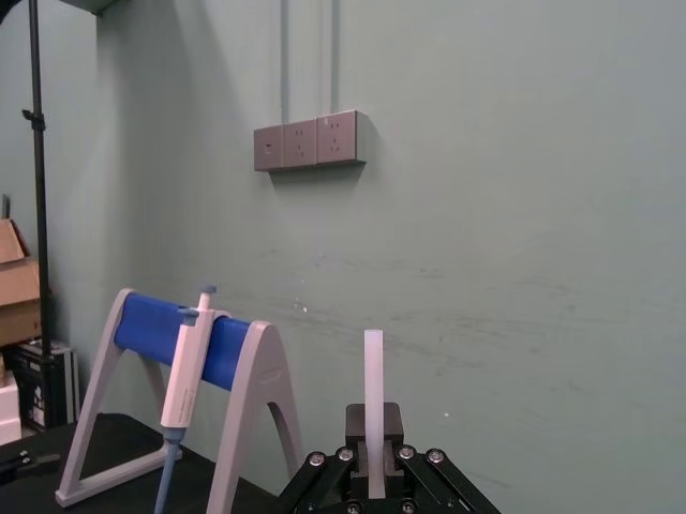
distance between the spot at pixel (490, 142) and the socket strip @ (311, 139) (m) = 0.32
real distance the spot at pixel (532, 301) to the spot at pixel (523, 263) (m) = 0.06
depth of the socket strip @ (311, 139) (m) = 0.79
camera-to-spot at pixel (164, 291) distance (m) = 1.17
the spot at pixel (490, 142)-the spot at pixel (621, 244) closer to camera = spot at pixel (621, 244)
depth reading for the spot at pixel (532, 301) (m) = 0.61
the spot at pixel (99, 169) depth (from camera) (m) = 1.36
the spot at pixel (523, 263) depth (from camera) (m) = 0.62
